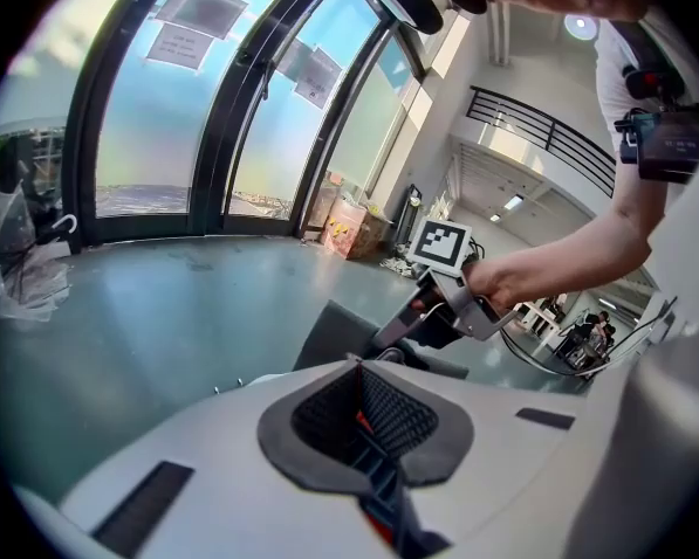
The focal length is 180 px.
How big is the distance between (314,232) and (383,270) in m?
0.813

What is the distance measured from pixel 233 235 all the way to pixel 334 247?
0.890 m

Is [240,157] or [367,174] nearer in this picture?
[240,157]

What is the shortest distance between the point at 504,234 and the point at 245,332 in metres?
7.108

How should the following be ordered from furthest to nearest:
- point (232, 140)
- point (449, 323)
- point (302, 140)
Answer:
1. point (302, 140)
2. point (232, 140)
3. point (449, 323)

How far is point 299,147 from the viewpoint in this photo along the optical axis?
1.149 metres

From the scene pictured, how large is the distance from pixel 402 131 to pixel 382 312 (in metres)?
2.133

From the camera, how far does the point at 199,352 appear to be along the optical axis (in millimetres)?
449

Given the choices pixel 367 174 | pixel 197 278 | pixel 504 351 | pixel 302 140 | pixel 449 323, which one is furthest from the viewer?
pixel 367 174

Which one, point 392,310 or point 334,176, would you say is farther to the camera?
point 334,176

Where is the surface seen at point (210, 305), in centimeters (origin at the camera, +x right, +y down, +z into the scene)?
(-56.4, 10.7, 61.3)

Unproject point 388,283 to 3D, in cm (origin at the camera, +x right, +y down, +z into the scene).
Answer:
(34.9, 3.7, 157.2)

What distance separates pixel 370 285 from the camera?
1.386 m

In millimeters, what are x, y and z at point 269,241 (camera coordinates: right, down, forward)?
(-633, -301, 1330)

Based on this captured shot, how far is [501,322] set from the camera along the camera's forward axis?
0.530 feet

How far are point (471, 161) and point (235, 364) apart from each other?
4860 millimetres

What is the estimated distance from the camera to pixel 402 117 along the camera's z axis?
1.632 meters

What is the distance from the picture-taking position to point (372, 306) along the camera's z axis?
1.122 m

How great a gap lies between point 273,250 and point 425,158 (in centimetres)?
237.7

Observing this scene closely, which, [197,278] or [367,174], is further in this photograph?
[367,174]

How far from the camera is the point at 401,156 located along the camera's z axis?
1.799 metres

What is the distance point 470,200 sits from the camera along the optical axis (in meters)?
4.874

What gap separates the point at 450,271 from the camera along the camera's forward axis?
6.91 inches
